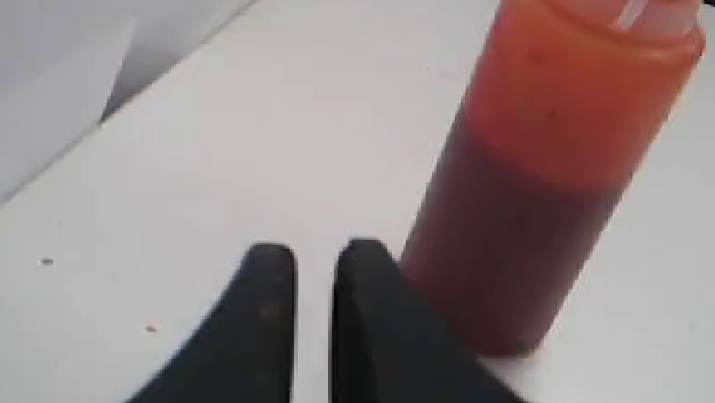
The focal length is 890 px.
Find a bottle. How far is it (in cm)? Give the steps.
Position in the image: (594, 48)
Edge pixels: (498, 16), (669, 111)
Apparent size = sqrt((669 - 498)^2 + (111 - 16)^2) = 196 px
Actual size: about 6.5 cm
Depth = focal length * actual size / apparent size = 890 * 6.5 / 196 = 29.5 cm
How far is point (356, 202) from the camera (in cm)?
44.2
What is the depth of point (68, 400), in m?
0.314
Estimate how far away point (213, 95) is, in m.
0.486
